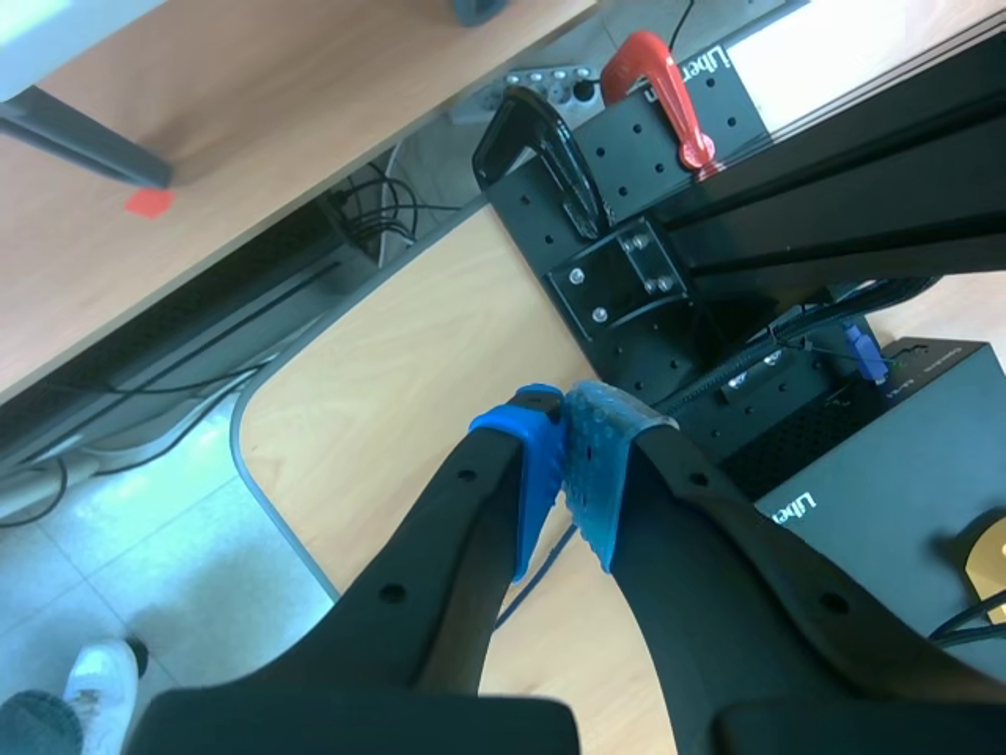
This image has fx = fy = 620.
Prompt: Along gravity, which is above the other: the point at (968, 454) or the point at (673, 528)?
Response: The point at (673, 528).

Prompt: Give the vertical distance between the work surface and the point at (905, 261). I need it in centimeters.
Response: Around 23.3cm.

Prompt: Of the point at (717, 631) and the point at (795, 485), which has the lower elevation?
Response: The point at (795, 485).

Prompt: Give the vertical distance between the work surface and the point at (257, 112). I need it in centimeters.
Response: Around 0.0cm.

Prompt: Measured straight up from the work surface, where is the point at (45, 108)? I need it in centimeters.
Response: Around 14.4cm.

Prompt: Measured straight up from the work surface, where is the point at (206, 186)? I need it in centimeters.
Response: Around 0.0cm.

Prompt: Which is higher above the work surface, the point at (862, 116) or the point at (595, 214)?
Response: The point at (862, 116).

